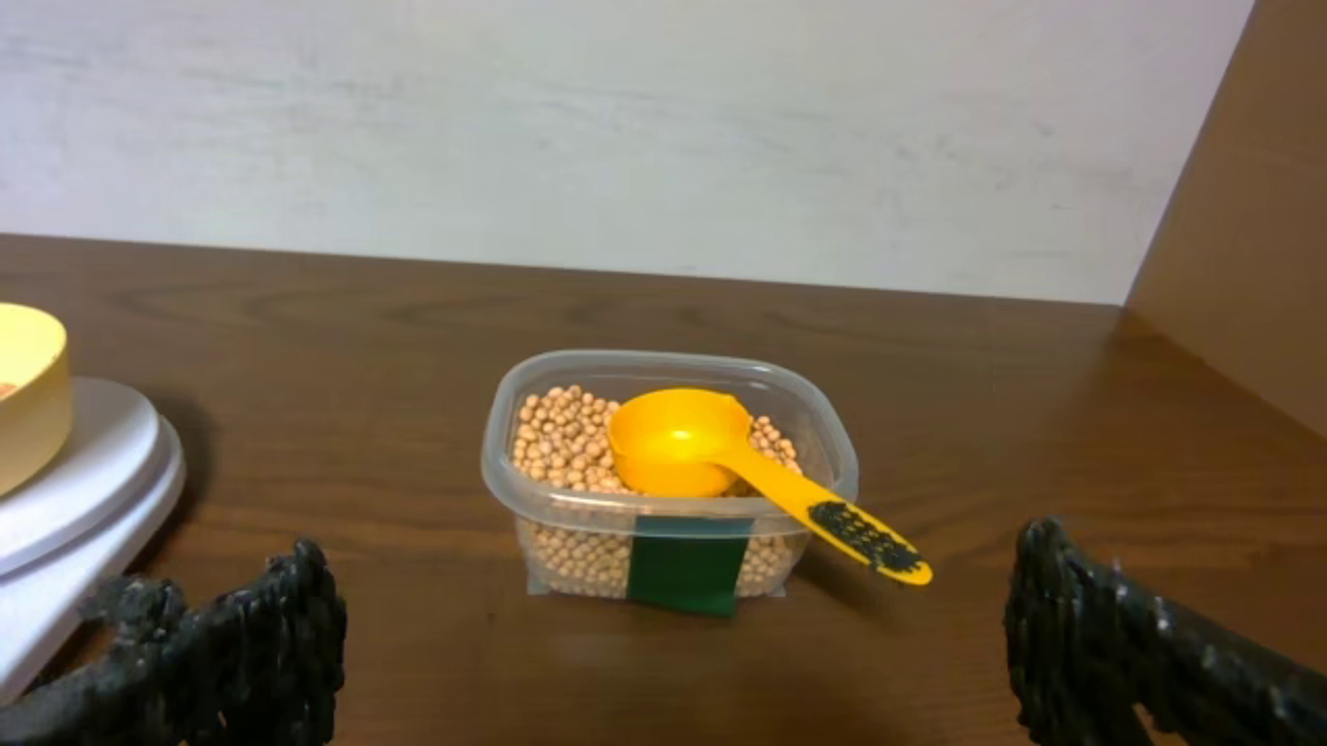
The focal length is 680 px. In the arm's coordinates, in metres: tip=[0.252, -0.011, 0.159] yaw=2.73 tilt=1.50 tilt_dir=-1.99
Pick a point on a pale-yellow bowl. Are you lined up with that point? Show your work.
Pale-yellow bowl: pixel (34, 355)
Spot straight below the gripper: below the image
Offset right in the image ≈ -0.264 m
Offset up in the image ≈ 0.187 m
Image right, in the arm's axes = (cos(yaw), sin(yaw)) = (cos(2.73), sin(2.73)) = (-0.916, 0.400)
Image up, in the arm's axes = (-sin(yaw), cos(yaw)) = (-0.400, -0.916)
Move = offset right × image right + offset up × image up = -0.264 × (-0.916, 0.400) + 0.187 × (-0.400, -0.916) = (0.167, -0.277) m
New position = tip + move = (0.252, -0.011) + (0.167, -0.277) = (0.419, -0.288) m
Length of the move = √(0.167² + (-0.277)²) = 0.323 m
Lined up (within 0.02 m)? 0.323 ≥ 0.02, so no
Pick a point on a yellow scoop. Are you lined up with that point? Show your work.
Yellow scoop: pixel (679, 432)
Spot straight below the gripper: below the image
Offset right in the image ≈ 0.017 m
Offset up in the image ≈ 0.192 m
Image right, in the arm's axes = (cos(yaw), sin(yaw)) = (cos(2.73), sin(2.73)) = (-0.916, 0.400)
Image up, in the arm's axes = (-sin(yaw), cos(yaw)) = (-0.400, -0.916)
Move = offset right × image right + offset up × image up = 0.017 × (-0.916, 0.400) + 0.192 × (-0.400, -0.916) = (-0.092, -0.169) m
New position = tip + move = (0.252, -0.011) + (-0.092, -0.169) = (0.160, -0.180) m
Length of the move = √((-0.092)² + (-0.169)²) = 0.192 m
Lined up (within 0.02 m)? 0.192 ≥ 0.02, so no
